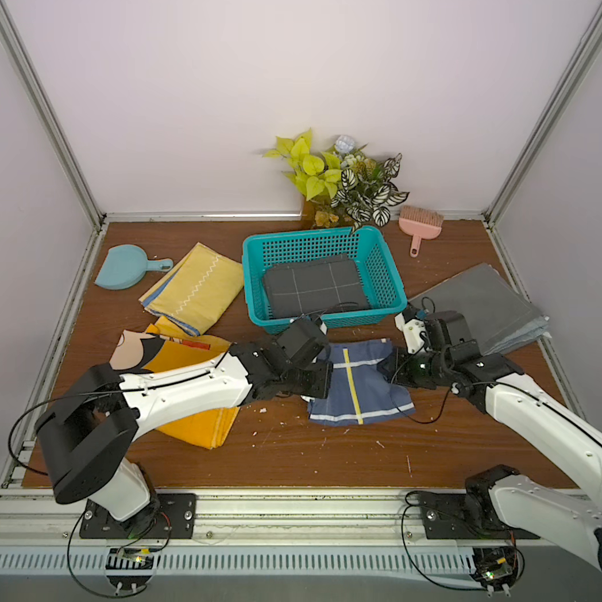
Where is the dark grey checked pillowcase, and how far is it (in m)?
(330, 284), 1.062 m
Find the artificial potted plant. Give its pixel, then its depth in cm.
(332, 199), 92.6 cm
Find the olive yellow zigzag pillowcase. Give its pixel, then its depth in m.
(192, 294), 1.051 m
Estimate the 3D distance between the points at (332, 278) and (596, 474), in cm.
67.5
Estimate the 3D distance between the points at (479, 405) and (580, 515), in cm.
15.5
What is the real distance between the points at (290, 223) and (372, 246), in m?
0.261
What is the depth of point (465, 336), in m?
0.662
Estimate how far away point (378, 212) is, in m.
0.946
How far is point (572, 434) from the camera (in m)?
0.482
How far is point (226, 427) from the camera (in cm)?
84.9
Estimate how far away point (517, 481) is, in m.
0.630
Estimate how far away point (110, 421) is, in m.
0.433
